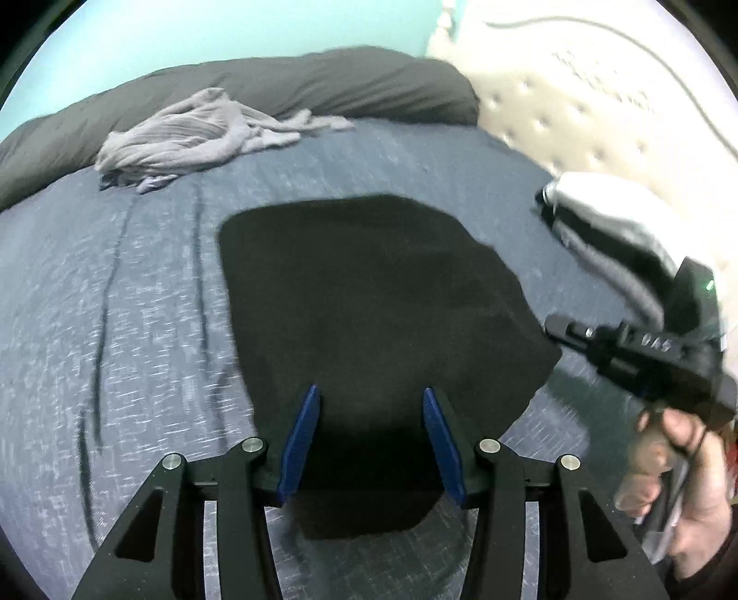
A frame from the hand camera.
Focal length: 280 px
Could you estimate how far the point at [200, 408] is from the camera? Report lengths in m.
Around 0.165 m.
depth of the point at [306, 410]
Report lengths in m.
Around 0.101 m.
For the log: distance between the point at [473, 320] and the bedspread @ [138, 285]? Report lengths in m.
Around 0.301 m.
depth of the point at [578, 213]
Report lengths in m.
Around 0.359 m.
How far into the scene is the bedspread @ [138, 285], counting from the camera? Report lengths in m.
Around 0.212 m.
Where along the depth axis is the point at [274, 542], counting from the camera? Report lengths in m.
Around 0.127 m.
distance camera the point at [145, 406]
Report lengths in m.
Around 0.152 m.
